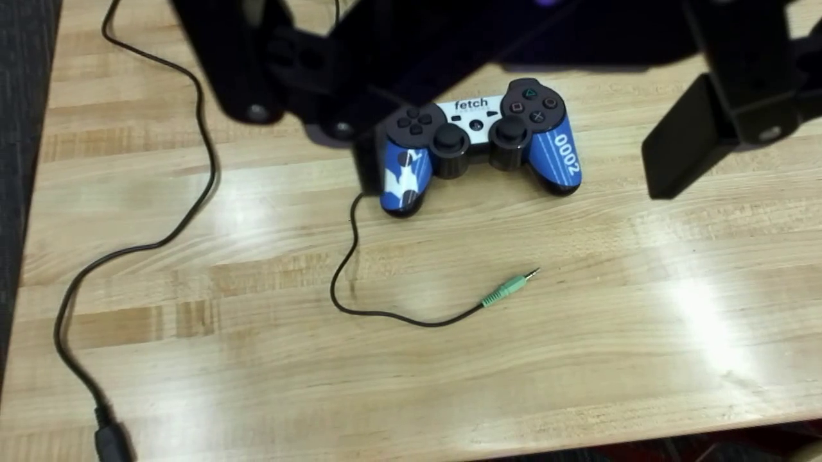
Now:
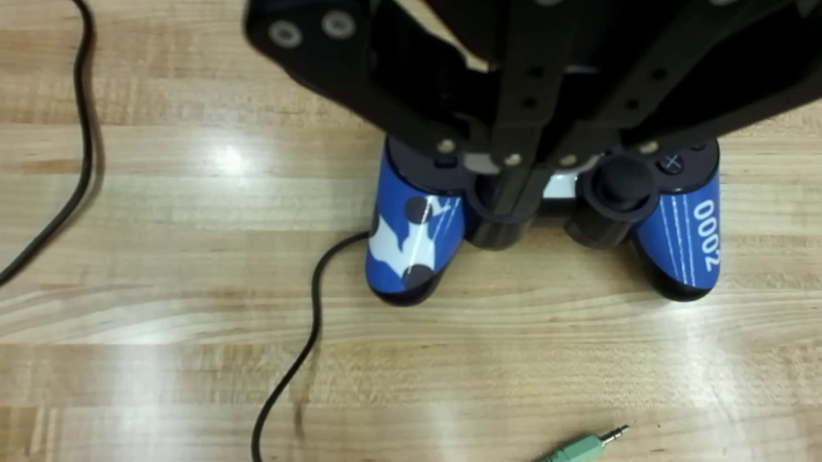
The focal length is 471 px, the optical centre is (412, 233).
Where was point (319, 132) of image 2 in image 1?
hidden
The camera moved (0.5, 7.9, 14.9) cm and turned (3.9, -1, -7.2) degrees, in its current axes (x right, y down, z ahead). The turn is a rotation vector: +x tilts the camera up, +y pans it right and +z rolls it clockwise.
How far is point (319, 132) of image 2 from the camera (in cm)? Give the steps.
In image 1: hidden, so can't triangulate
Depth by eye ~ 21.6 cm
